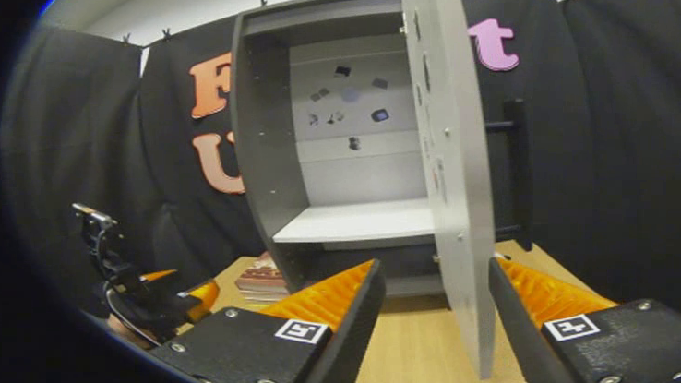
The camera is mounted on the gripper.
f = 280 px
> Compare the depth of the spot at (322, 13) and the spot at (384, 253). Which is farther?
The spot at (384, 253).
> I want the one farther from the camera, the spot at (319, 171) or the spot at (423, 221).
The spot at (319, 171).
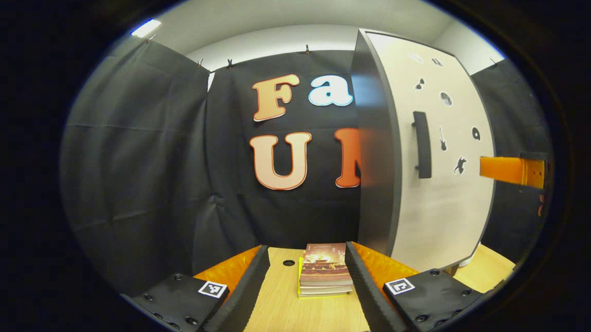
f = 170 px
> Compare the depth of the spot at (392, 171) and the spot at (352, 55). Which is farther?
The spot at (352, 55).
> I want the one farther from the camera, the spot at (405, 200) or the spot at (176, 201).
The spot at (176, 201).
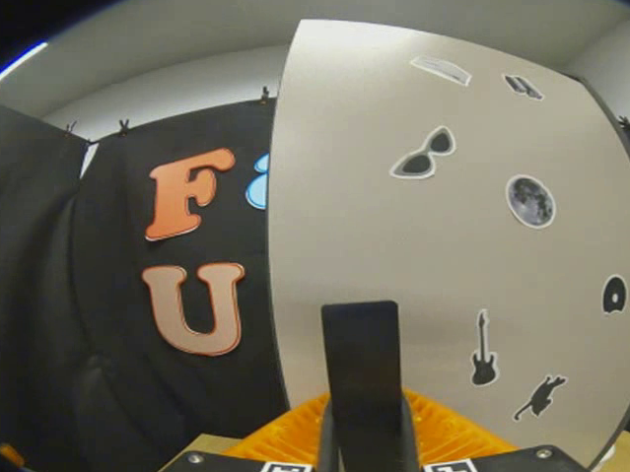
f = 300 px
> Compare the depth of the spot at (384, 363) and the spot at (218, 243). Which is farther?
The spot at (218, 243).
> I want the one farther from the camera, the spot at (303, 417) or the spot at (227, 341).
The spot at (227, 341).
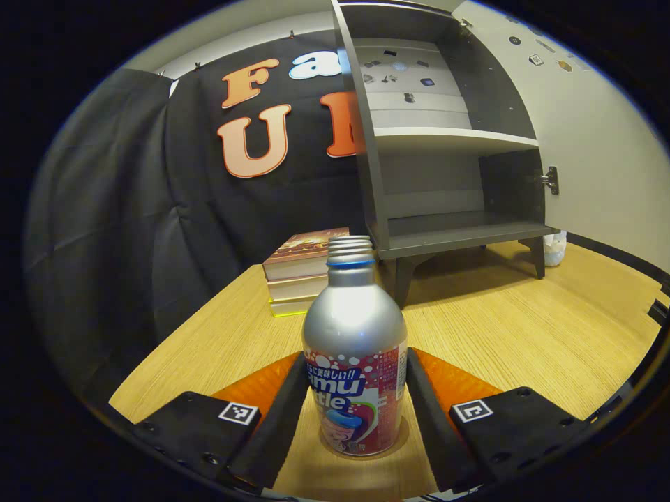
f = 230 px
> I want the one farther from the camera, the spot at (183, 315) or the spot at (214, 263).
The spot at (214, 263).
